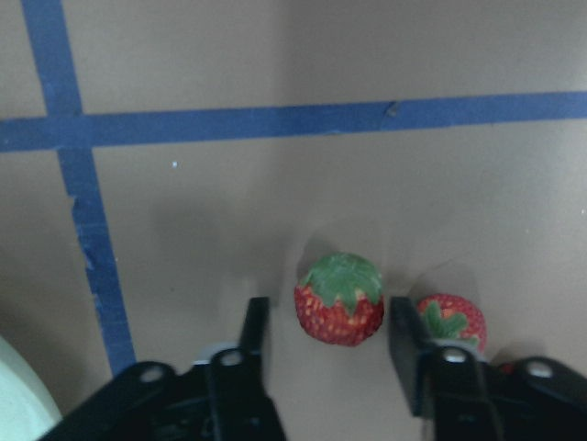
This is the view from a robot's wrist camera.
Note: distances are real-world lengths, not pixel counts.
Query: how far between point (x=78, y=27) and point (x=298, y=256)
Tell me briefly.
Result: ~9.8 centimeters
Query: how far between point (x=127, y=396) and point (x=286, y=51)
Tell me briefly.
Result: ~10.1 centimeters
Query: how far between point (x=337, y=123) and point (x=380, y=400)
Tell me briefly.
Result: ~13.4 centimeters
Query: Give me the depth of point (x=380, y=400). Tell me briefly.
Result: 20.1 centimeters.
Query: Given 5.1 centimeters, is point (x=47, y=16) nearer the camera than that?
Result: Nope.
